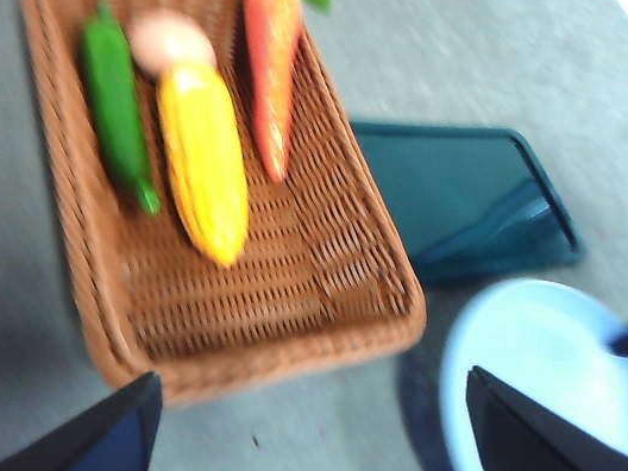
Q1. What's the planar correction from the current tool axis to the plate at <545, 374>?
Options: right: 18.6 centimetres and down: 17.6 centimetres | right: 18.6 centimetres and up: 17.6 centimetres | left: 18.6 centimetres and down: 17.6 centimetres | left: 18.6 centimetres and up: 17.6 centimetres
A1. right: 18.6 centimetres and down: 17.6 centimetres

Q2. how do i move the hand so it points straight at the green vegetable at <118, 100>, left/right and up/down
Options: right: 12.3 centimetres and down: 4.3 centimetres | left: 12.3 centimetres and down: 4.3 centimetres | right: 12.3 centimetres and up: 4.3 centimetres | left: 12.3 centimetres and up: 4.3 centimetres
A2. left: 12.3 centimetres and up: 4.3 centimetres

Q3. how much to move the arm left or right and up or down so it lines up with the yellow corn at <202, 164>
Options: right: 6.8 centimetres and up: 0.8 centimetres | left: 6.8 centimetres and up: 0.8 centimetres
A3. left: 6.8 centimetres and up: 0.8 centimetres

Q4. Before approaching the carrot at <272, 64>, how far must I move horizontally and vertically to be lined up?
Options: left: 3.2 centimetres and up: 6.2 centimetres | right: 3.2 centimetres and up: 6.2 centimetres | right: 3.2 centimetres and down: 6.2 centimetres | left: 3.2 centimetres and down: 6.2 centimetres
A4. left: 3.2 centimetres and up: 6.2 centimetres

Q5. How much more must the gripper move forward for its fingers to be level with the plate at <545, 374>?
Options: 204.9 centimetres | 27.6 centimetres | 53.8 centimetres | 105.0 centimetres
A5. 27.6 centimetres

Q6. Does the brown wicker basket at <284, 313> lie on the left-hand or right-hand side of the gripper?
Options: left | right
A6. left

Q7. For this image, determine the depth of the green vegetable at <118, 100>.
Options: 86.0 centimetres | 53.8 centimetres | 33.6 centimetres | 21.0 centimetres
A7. 33.6 centimetres

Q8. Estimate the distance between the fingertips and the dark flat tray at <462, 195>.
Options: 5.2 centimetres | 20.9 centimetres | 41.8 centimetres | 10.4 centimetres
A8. 41.8 centimetres

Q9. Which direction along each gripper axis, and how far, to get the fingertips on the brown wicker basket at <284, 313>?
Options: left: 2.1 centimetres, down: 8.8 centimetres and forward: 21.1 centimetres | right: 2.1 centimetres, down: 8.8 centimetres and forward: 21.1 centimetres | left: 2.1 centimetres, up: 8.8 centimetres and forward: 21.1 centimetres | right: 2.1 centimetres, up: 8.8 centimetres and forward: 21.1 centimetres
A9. left: 2.1 centimetres, down: 8.8 centimetres and forward: 21.1 centimetres

